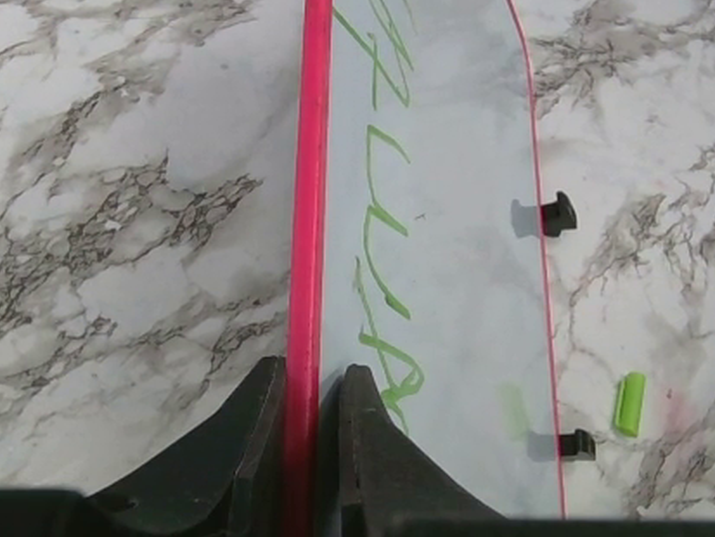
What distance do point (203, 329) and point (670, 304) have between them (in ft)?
1.070

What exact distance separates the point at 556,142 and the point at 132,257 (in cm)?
31.1

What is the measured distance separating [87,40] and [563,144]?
0.330m

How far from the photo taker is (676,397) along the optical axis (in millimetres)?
454

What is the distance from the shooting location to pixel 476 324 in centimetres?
26.4

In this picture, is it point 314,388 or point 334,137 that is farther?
point 334,137

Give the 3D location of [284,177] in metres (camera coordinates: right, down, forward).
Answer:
(-0.045, -0.055, 0.416)

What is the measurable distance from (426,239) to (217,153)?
0.732ft

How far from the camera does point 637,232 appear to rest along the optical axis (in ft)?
1.628

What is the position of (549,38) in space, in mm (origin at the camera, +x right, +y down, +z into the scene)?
(149, -178, 539)

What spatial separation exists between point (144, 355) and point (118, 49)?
191 millimetres

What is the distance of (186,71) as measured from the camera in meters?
0.420

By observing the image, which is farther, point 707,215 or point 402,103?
point 707,215

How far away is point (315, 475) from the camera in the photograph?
0.122 meters

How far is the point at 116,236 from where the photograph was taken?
1.210 feet

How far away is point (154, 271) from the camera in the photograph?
0.368 metres

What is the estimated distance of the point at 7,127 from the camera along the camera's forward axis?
37.1 centimetres

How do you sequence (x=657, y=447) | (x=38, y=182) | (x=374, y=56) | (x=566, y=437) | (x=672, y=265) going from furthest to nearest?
(x=672, y=265), (x=657, y=447), (x=566, y=437), (x=38, y=182), (x=374, y=56)

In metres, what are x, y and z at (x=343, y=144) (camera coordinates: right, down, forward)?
(-0.004, -0.030, 0.167)

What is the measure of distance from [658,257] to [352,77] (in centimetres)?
38.5

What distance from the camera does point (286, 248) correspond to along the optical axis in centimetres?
39.9

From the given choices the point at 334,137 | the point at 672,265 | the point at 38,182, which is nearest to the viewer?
the point at 334,137

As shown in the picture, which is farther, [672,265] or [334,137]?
[672,265]
